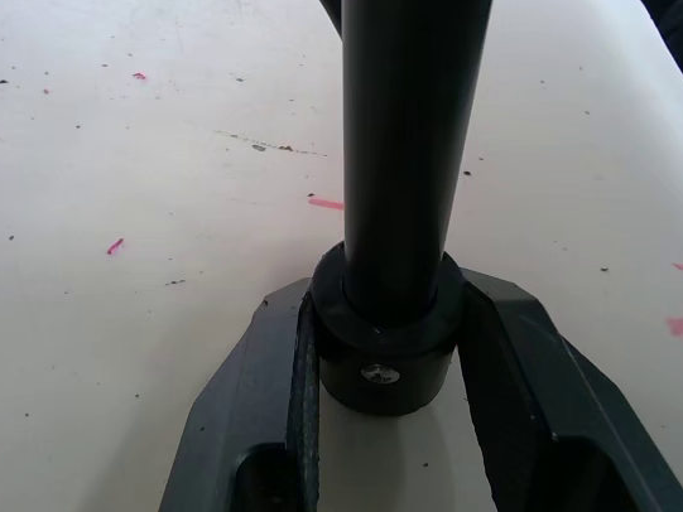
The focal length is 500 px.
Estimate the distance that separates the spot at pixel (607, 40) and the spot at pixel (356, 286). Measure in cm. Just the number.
19.2

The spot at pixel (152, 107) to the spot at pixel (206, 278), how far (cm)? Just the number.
7.2

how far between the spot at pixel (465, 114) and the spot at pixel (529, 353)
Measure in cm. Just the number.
3.3

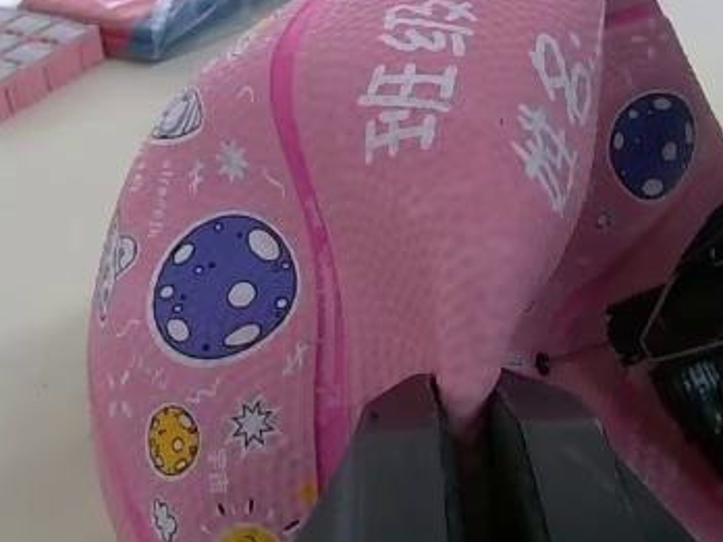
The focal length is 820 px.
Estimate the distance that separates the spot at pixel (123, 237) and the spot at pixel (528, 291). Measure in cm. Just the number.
7.4

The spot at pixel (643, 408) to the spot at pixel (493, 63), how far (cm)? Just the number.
7.8

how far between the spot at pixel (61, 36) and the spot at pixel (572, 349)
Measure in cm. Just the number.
41.4

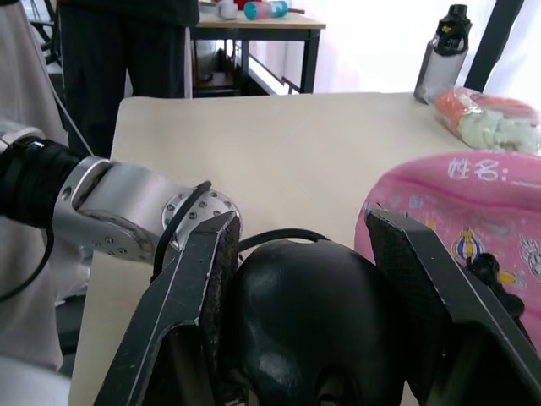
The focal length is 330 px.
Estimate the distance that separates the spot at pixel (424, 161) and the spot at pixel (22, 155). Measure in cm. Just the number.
28.5

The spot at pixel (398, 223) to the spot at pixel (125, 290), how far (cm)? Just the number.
26.9

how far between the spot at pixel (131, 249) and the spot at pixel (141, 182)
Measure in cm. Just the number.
4.8

